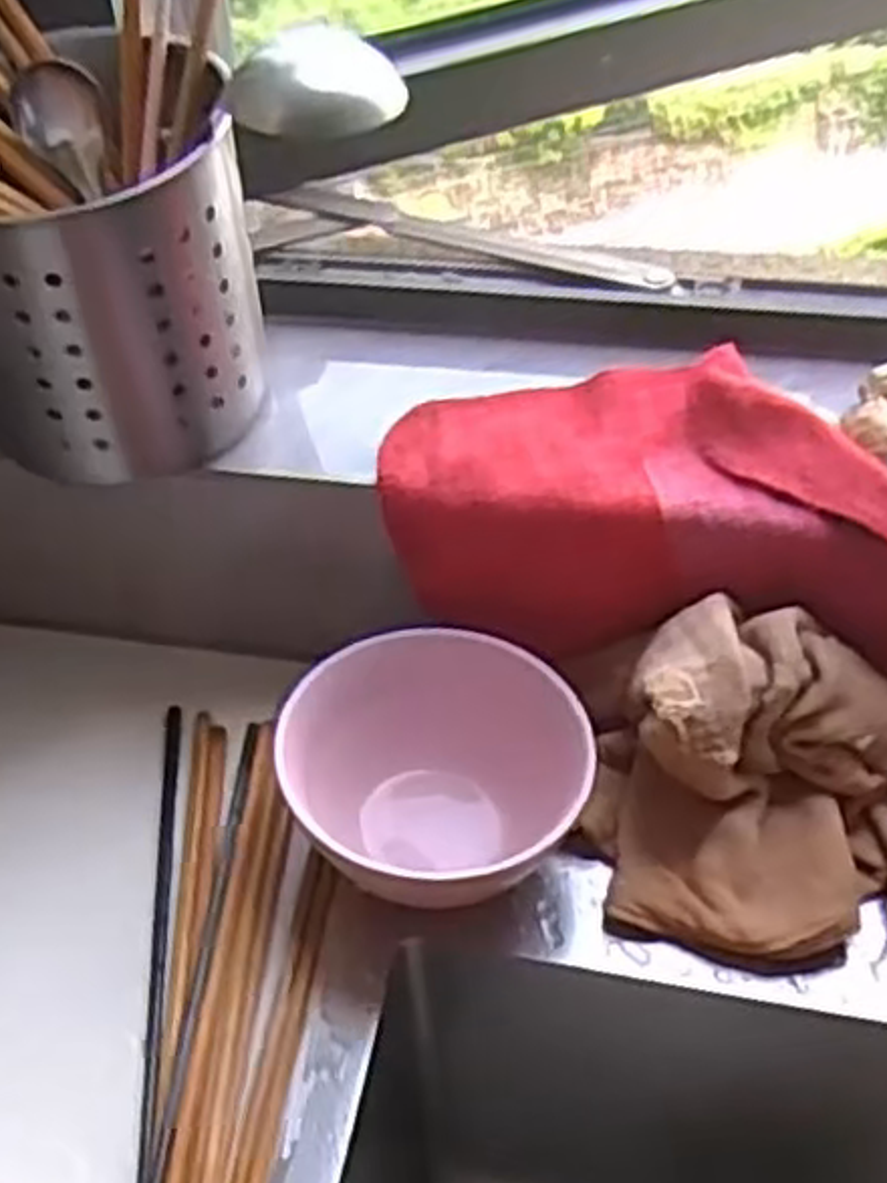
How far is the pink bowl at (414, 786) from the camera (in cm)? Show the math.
Opposite edges: (274, 768), (595, 768)
Actual size ~ 12.5 cm
Size in the image = 595 - 274 = 321 px
Focal length ~ 1290 px
Distance = focal length * actual size / size in the image = 1290 * 12.5 / 321 = 50.2 cm
